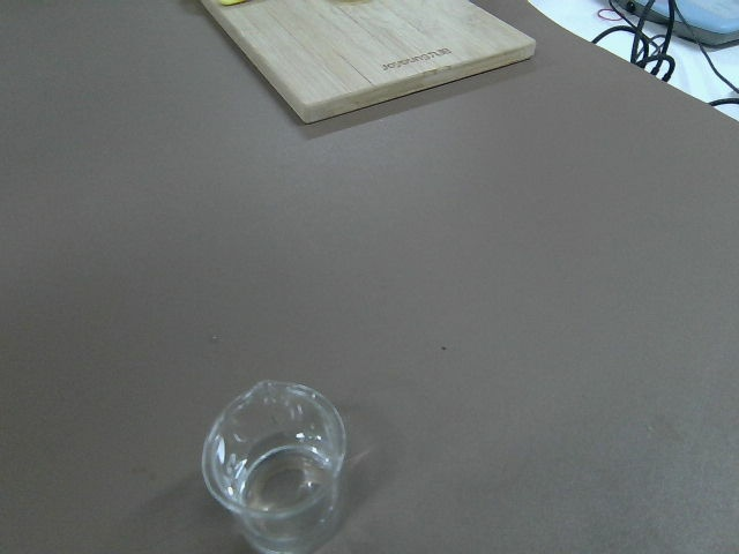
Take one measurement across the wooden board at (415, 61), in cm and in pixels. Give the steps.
Real size ≈ 24.8 cm
Edges: (251, 61), (520, 61)
Size in pixels = 520 − 251 = 269 px
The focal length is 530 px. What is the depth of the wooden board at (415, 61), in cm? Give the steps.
Distance from the camera = focal length × real size ÷ size in pixels = 530 × 24.8 ÷ 269 = 48.9 cm
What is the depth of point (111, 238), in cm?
34.3
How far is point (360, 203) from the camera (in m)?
0.368
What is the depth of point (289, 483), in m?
0.240
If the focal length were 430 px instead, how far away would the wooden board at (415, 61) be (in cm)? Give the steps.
Distance from the camera = focal length × real size ÷ size in pixels = 430 × 24.8 ÷ 269 = 39.6 cm
